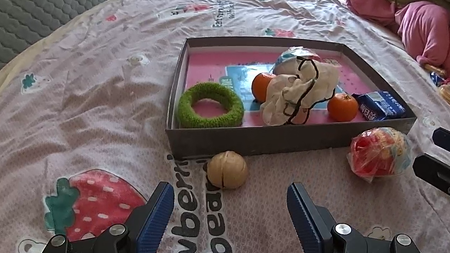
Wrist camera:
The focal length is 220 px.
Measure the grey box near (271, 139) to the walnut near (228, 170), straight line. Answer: 55 millimeters
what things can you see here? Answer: a shallow box, fuzzy ring, orange fruits, crumpled pale item, blue packet, walnut, wrapped round thing, printed sheet, gripper fingers
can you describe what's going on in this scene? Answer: a shallow open box holding a handful of small items sits on a patterned sheet. a couple more small things lie on the sheet in front of it, and dark gripper parts poke in from the edges.
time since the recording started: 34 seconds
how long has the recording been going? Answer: 34 seconds
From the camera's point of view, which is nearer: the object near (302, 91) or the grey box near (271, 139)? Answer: the object near (302, 91)
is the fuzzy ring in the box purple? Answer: no, the fuzzy ring is green.
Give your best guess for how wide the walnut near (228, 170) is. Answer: 33 millimeters
